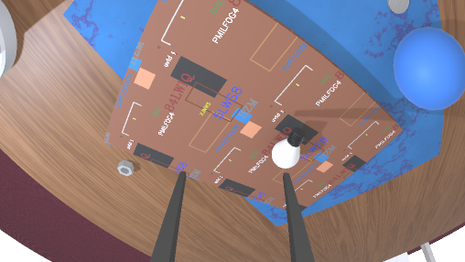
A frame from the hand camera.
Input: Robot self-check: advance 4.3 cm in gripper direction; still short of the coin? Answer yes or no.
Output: yes
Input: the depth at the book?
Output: 18.4 cm
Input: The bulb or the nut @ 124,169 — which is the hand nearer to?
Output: the bulb
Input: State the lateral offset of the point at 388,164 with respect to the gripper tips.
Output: 19.8 cm right
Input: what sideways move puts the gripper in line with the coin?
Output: 12.7 cm right
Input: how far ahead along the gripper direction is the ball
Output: 3.0 cm
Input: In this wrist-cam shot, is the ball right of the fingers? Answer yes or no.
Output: yes
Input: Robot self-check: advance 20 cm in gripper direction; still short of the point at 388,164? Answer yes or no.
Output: no
